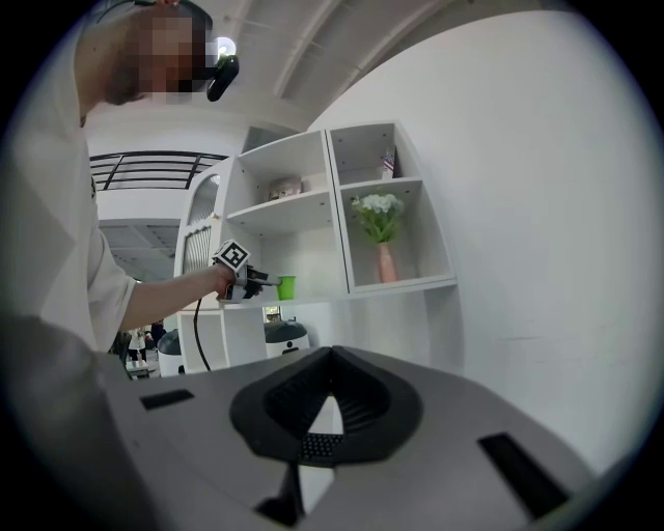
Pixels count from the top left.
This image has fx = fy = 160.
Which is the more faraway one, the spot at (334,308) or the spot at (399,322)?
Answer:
spot at (334,308)
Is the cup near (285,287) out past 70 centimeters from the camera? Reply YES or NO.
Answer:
NO
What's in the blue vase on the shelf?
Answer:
The vase is pink, not blue, and it holds white flowers with green leaves.
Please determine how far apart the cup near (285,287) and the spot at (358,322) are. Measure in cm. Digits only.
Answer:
67.0
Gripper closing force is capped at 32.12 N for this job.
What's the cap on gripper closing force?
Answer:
The gripper closing force is capped at 32.12 N.
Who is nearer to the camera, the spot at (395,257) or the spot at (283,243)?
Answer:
spot at (395,257)
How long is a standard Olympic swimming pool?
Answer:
50 metres
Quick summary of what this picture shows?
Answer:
A fisheye view past dark gripper jaws shows a person in a white top using a handheld device with a square marker at a green cup on a white shelf unit, with a vase of flowers in the next compartment.
